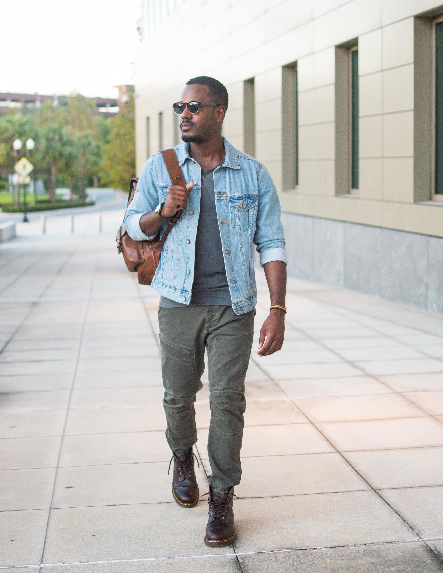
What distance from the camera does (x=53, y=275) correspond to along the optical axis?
15.1m

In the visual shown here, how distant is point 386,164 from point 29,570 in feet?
29.5

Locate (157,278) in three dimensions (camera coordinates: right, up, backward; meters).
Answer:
(-0.31, 0.04, -3.48)

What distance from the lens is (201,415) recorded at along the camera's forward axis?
16.9ft

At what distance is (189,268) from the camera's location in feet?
10.9

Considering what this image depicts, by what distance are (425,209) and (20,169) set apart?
32.1 meters

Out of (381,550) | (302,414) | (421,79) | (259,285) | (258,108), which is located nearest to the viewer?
(381,550)

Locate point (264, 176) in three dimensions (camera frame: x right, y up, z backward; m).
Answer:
(0.21, 0.53, -3.47)

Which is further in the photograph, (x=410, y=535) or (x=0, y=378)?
(x=0, y=378)

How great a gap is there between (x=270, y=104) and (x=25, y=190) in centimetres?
2087

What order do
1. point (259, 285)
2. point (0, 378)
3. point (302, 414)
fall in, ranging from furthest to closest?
point (259, 285) > point (0, 378) > point (302, 414)

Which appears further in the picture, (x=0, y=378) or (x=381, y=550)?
(x=0, y=378)

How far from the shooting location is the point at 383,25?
1069 cm

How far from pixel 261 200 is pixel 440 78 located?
728 centimetres

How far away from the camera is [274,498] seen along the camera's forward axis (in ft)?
12.2

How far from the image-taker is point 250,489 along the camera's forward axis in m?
3.85

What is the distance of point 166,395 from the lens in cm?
355

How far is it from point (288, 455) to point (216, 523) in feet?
3.88

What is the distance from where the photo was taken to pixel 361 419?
5.02 m

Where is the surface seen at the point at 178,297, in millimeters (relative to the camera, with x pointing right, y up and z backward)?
(-198, -51, -3320)

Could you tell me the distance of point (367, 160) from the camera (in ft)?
37.5

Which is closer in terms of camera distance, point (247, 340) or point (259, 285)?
point (247, 340)

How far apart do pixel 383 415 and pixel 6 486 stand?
2596 mm
